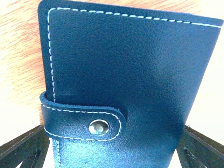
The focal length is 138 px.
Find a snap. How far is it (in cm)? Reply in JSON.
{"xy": [98, 127], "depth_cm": 6.7}
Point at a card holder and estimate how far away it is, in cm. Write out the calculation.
Pixel: (119, 80)
Edges: (46, 83), (200, 83)
Apparent span = 200 - 46 = 154 px
Physical span: about 7.3 cm
Depth = focal length * physical span / apparent span = 138 * 7.3 / 154 = 6.5 cm
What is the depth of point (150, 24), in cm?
5.4
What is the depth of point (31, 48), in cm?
7.3
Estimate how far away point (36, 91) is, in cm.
8.3
